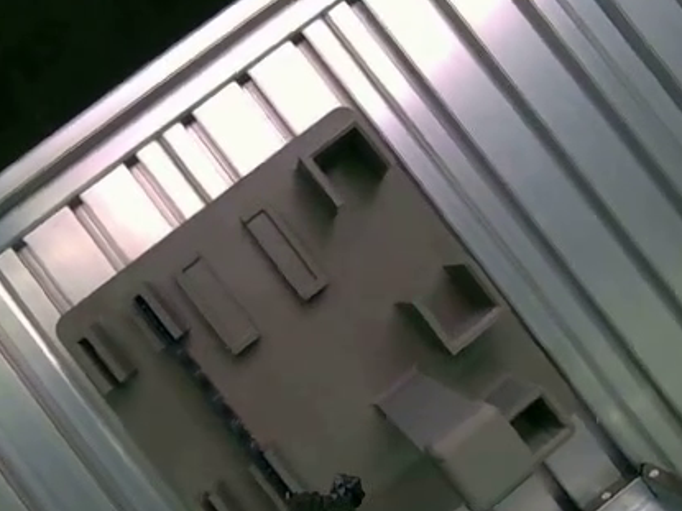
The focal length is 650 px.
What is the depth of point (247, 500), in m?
0.355
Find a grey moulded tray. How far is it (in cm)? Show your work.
Location: (311, 332)
Edges: (175, 488), (472, 263)
Size in pixels = √((472 - 175)² + (488 - 263)²) = 373 px
Actual size ≈ 20.0 cm
Distance from the camera = focal length · actual size / size in pixels = 650 · 20.0 / 373 = 34.9 cm
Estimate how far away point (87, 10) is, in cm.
117.3
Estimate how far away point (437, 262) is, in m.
0.364
